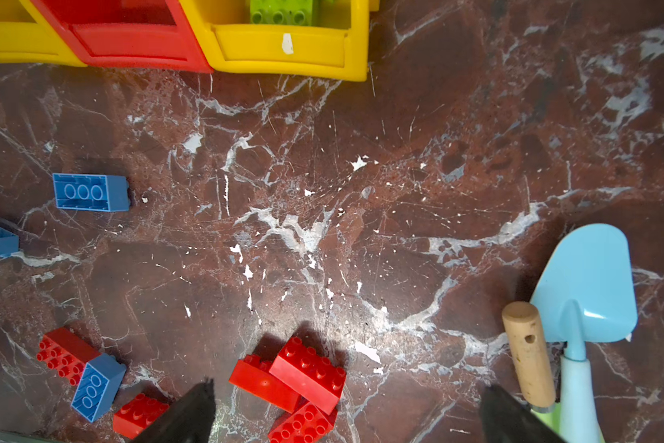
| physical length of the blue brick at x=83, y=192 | 7 cm. |
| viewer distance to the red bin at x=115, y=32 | 20 cm. |
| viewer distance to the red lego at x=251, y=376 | 24 cm. |
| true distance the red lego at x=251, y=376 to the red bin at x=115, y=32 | 28 cm. |
